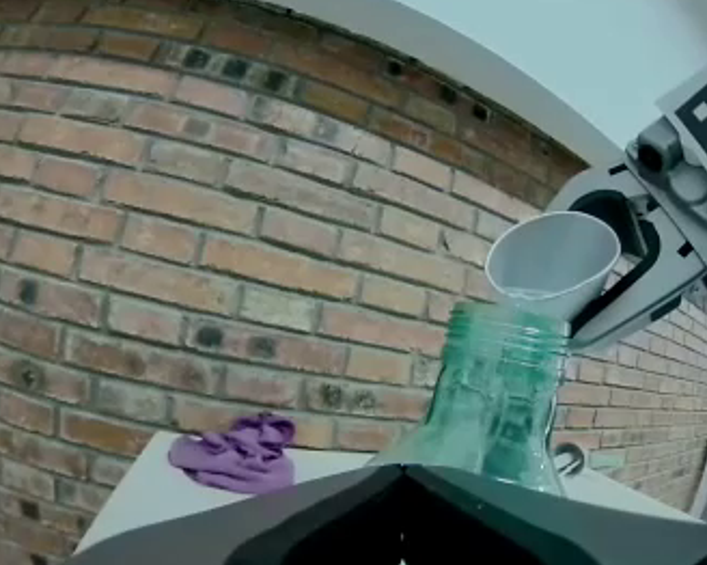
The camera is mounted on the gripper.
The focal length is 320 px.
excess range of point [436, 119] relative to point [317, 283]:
0.073 meters
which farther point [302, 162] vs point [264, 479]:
Point [302, 162]
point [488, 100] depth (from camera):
0.597 meters
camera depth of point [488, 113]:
0.595 meters
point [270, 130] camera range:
0.484 meters
